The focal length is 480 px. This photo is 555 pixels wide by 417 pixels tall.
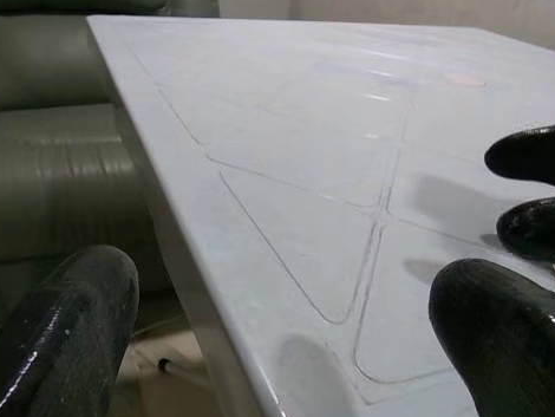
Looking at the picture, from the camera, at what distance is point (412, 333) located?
17.0cm

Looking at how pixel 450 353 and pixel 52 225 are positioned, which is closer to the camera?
pixel 450 353

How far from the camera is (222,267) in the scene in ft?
0.656

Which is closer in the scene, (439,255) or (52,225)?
(439,255)

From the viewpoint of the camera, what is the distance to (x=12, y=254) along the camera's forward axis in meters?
0.897

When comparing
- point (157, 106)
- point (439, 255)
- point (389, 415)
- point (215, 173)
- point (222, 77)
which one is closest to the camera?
point (389, 415)

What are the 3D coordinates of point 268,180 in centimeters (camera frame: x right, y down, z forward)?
(-0.5, -1.6, 27.4)

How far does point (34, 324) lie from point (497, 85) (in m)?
0.577

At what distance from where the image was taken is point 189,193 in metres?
0.249

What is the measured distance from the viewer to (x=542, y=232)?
0.569 feet

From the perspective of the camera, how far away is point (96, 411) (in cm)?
7.6

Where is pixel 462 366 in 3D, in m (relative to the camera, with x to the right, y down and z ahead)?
(0.035, 0.030, 0.092)

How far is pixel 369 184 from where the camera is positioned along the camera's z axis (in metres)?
0.280

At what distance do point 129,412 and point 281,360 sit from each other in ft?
2.901

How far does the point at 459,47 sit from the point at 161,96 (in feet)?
1.768

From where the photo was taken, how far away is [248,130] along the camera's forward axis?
13.61 inches

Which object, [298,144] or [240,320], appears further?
[298,144]

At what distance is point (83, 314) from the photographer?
0.234 ft

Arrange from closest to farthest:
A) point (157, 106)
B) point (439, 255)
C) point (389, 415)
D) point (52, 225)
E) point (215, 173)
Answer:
point (389, 415)
point (439, 255)
point (215, 173)
point (157, 106)
point (52, 225)

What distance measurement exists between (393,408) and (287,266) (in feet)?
0.249

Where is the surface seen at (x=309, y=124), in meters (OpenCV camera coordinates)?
(0.024, -0.063, 0.369)

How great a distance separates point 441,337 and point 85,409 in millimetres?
71

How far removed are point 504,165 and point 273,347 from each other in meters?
0.156
